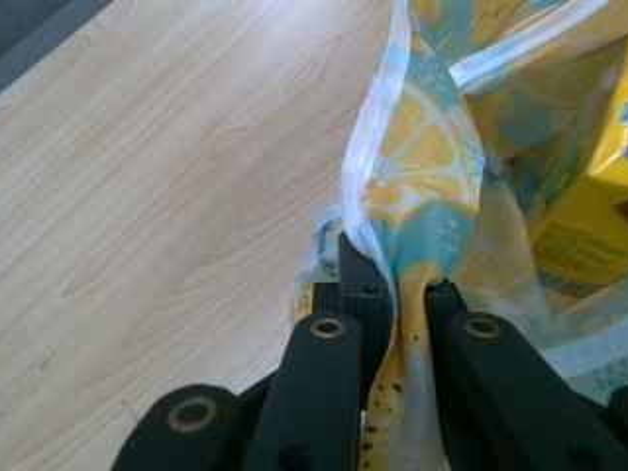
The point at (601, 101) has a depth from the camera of 5.7 inches.
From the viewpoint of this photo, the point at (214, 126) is 11.7 inches away.
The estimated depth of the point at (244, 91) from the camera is 12.0 inches.
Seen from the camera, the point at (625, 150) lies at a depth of 5.1 inches.
